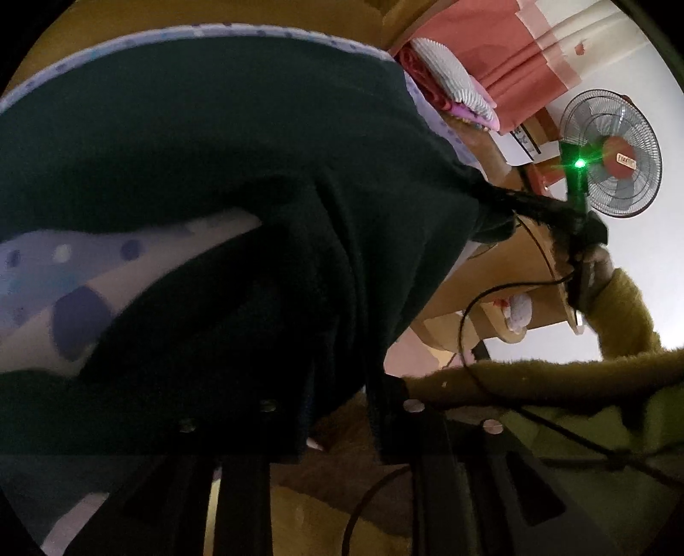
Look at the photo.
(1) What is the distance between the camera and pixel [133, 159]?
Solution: About 11.2 cm.
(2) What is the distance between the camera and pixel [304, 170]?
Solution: About 17.5 cm.
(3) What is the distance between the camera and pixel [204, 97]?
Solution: About 15.0 cm.
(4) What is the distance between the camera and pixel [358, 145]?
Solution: About 22.2 cm.
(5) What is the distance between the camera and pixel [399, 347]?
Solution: About 126.4 cm.
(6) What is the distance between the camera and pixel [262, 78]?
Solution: About 18.5 cm.
